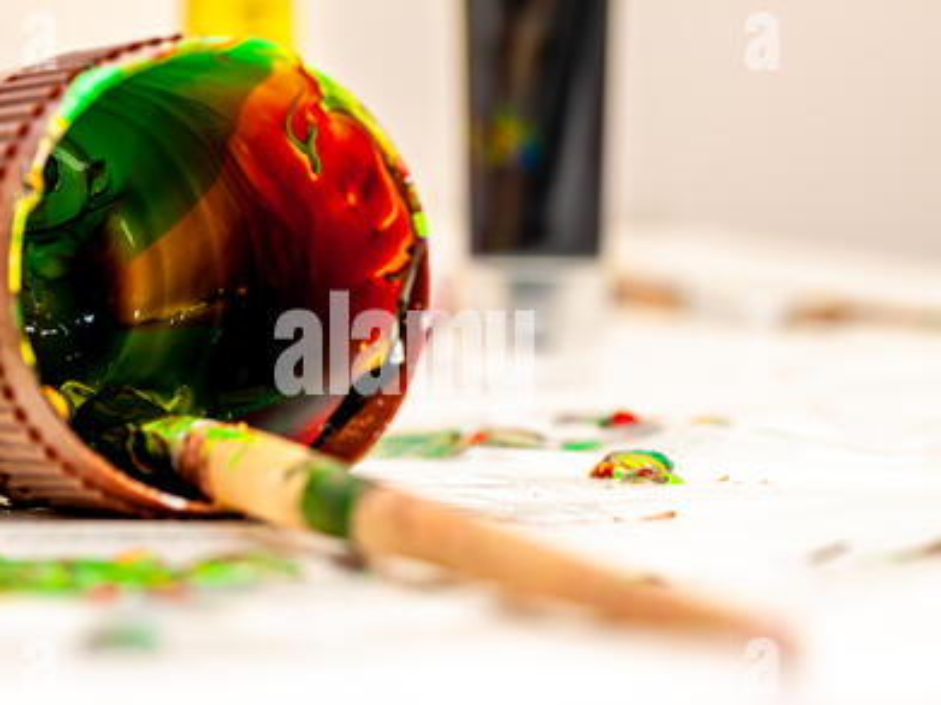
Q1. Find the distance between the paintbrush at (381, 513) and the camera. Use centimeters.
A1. About 27.0 centimeters

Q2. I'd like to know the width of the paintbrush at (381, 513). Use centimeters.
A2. About 0.8 centimeters

